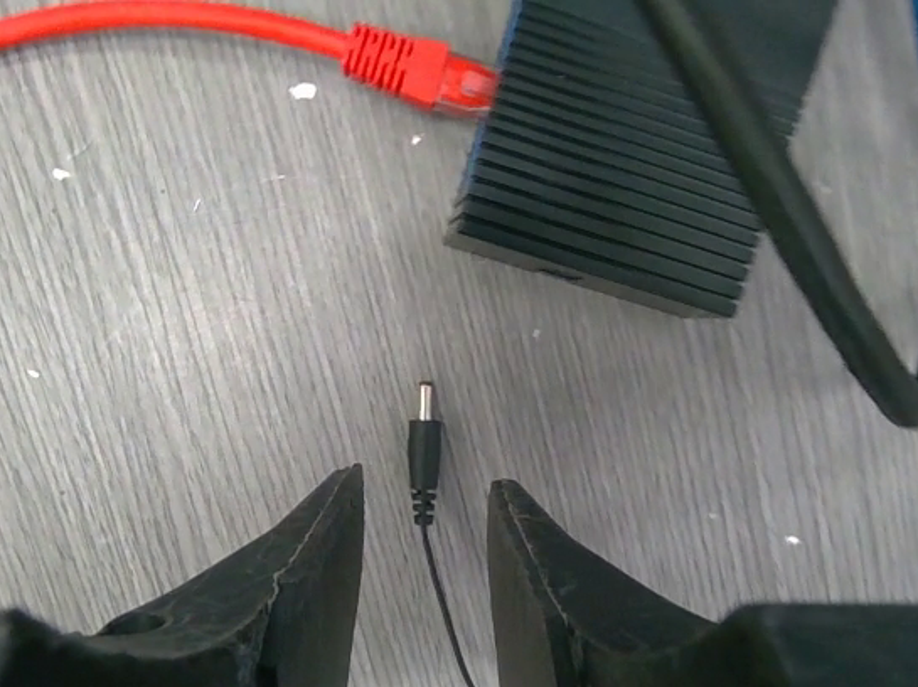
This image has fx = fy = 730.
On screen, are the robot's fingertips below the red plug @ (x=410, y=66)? Yes.
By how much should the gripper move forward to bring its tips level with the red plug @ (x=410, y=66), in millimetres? 77 millimetres.
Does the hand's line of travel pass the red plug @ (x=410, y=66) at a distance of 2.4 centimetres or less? No.
